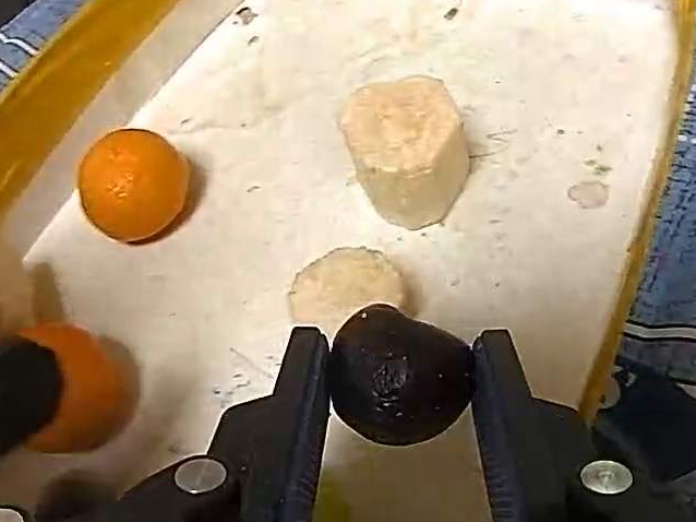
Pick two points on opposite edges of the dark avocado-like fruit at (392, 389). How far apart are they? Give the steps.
True size ≈ 2.3 cm
Opposite edges: (369, 440), (424, 322)
Size in the image = sqrt((424 - 369)^2 + (440 - 322)^2) = 130 px
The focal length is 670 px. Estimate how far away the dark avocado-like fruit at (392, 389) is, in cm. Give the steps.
Distance from the camera = focal length * true size / size in the image = 670 * 2.3 / 130 = 11.9 cm
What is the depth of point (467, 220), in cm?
18.9
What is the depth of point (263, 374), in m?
0.167
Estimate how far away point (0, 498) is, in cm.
14.9
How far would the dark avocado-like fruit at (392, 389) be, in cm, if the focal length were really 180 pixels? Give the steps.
Distance from the camera = focal length * true size / size in the image = 180 * 2.3 / 130 = 3.2 cm
